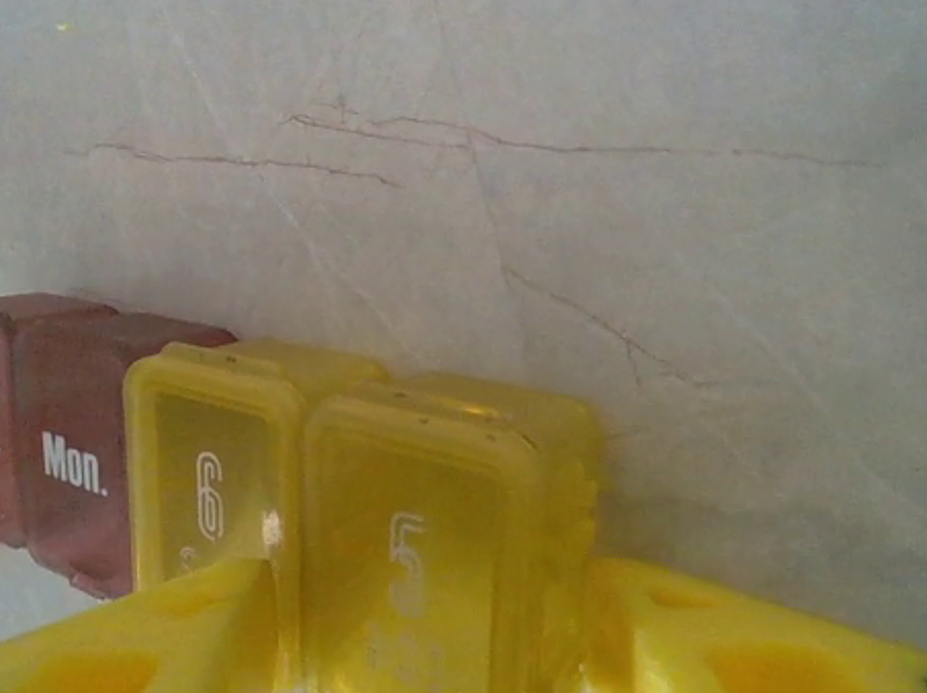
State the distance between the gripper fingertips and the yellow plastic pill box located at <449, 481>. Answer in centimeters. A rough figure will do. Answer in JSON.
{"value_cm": 2}
